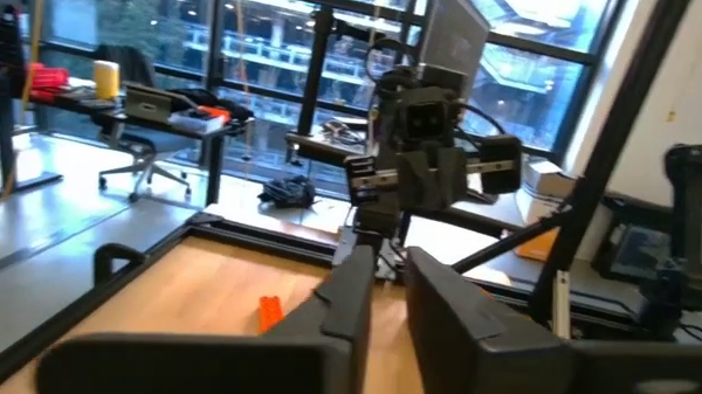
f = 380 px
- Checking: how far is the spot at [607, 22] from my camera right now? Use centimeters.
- The spot at [607, 22] sits about 310.7 centimeters away.
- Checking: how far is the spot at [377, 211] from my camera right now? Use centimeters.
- The spot at [377, 211] sits about 71.8 centimeters away.
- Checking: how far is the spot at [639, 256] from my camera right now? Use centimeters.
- The spot at [639, 256] sits about 308.0 centimeters away.
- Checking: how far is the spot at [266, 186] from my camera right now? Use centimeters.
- The spot at [266, 186] sits about 327.8 centimeters away.
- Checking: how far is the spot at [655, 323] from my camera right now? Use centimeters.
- The spot at [655, 323] sits about 74.4 centimeters away.
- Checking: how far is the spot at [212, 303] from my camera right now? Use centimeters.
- The spot at [212, 303] sits about 59.6 centimeters away.
